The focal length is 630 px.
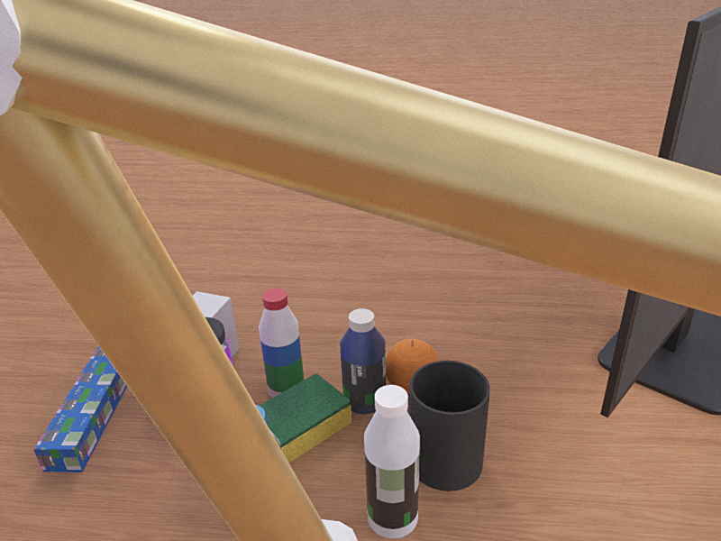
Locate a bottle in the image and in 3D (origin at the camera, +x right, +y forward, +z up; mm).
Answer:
(392,465), at (30, 583, -181)

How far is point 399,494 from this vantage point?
1.984 feet

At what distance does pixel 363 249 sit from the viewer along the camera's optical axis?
1.150m

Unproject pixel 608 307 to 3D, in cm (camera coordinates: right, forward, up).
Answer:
(38.3, 96.9, -5.6)

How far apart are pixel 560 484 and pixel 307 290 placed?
0.506 m

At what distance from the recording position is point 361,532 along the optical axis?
64.6cm

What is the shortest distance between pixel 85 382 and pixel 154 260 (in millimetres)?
580

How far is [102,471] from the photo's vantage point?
72.7 centimetres

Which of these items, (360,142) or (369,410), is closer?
(360,142)

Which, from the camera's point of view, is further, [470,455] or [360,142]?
[470,455]

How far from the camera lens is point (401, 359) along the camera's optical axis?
786 millimetres

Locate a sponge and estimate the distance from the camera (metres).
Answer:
(306,415), 0.741 metres

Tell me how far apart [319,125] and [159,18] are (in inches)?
2.81

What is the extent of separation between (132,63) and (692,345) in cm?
86.0

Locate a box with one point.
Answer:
(81, 417)

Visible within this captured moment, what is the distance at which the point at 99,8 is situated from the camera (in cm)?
22.6

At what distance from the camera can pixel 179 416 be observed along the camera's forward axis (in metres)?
0.333

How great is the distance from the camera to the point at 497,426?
76.6 centimetres

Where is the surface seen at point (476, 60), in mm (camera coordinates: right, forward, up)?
(430, 2329, 778)

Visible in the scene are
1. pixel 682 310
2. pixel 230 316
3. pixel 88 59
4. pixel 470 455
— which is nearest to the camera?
pixel 88 59
